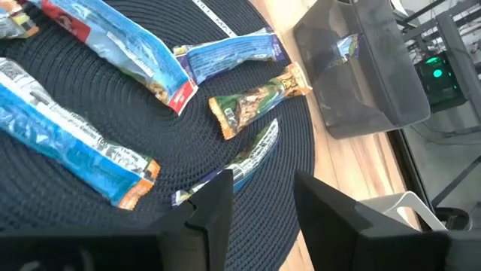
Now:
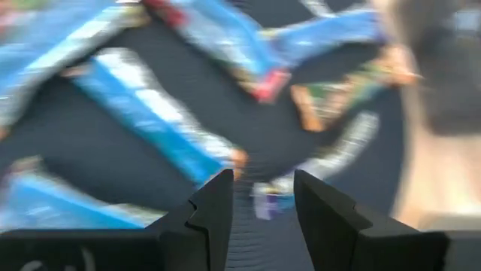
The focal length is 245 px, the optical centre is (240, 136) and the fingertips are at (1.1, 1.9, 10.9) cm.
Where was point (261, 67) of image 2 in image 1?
[174, 82]
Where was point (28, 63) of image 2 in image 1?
out of view
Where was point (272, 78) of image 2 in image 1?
[185, 92]
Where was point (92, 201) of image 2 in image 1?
out of view
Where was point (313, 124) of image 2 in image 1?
[228, 132]
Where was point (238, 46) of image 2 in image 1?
[150, 61]
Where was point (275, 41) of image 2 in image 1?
[186, 57]
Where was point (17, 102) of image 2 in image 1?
out of view
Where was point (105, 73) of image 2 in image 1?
out of view
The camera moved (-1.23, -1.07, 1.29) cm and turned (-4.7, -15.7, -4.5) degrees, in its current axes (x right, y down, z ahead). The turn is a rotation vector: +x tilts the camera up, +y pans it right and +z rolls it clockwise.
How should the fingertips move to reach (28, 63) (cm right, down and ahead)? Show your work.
In image 1: out of view, so can't triangulate
Depth by eye ~ 14.3 cm
Right of the camera ~ -12.6 cm
Down from the camera ~ -4.3 cm
Offset = (right, down, depth) - fingertips = (-12.6, -4.3, 14.3) - (1.1, 1.9, 10.9) = (-13.7, -6.2, 3.4) cm
If I closed now, would that point be between the fingertips? no
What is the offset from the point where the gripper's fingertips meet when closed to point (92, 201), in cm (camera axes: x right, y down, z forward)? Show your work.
In image 1: out of view, so can't triangulate
Depth by eye ~ 14.3 cm
Right of the camera ~ -8.8 cm
Down from the camera ~ 3.8 cm
Offset = (right, down, depth) - fingertips = (-8.8, 3.8, 14.3) - (1.1, 1.9, 10.9) = (-9.9, 1.9, 3.4) cm
If I closed now, would that point be between the fingertips? no
